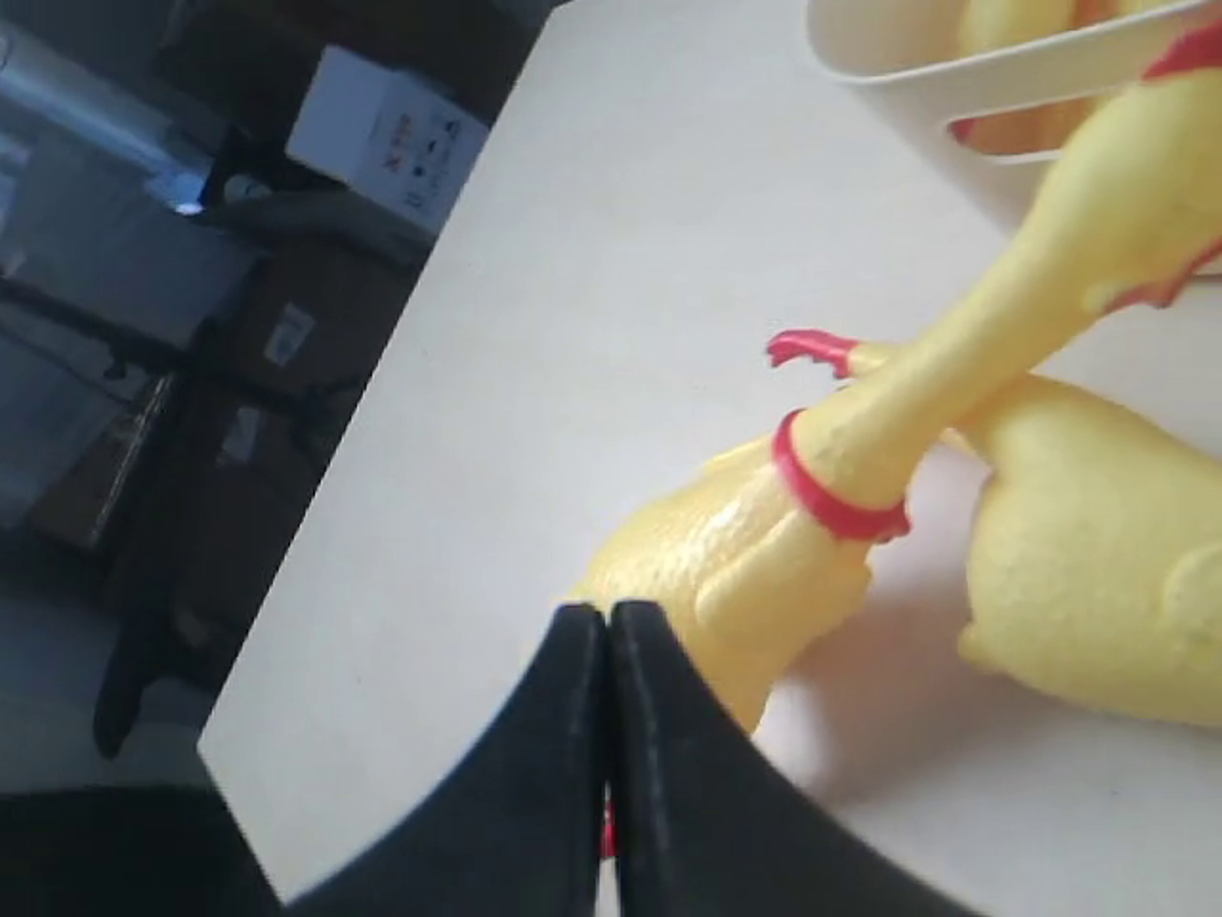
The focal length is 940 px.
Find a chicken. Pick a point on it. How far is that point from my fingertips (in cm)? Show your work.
Where the fingertips would meet: pixel (603, 667), depth ≈ 12.0 cm
Chicken: pixel (1096, 533), depth ≈ 23.0 cm
Ahead = object depth − fingertip depth = 23.0 − 12.0 = 11.0 cm
Right of the fingertips ≈ 11.9 cm
Down from the fingertips ≈ -0.4 cm
Distance = √(ahead² + right² + down²) = √(11.0² + 11.9² + (-0.4)²) = 16.2 cm
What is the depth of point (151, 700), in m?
1.391
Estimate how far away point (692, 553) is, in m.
0.297
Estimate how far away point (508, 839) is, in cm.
6.8
